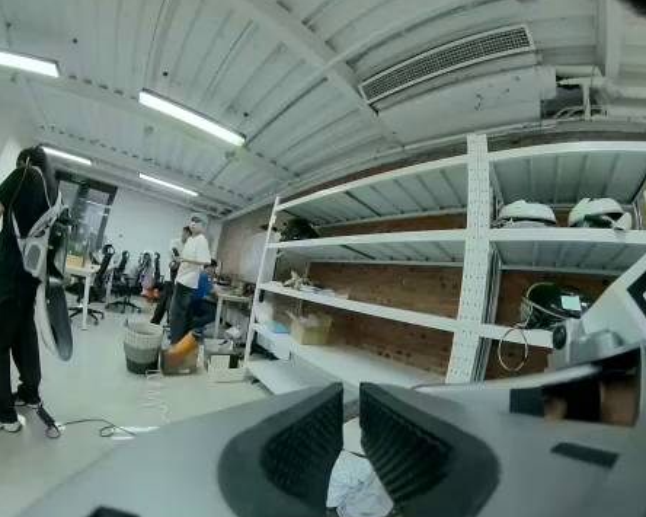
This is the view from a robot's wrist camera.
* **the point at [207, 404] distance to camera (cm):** 147
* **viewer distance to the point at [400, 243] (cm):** 134
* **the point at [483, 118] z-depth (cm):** 133
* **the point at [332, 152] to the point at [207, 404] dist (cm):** 318
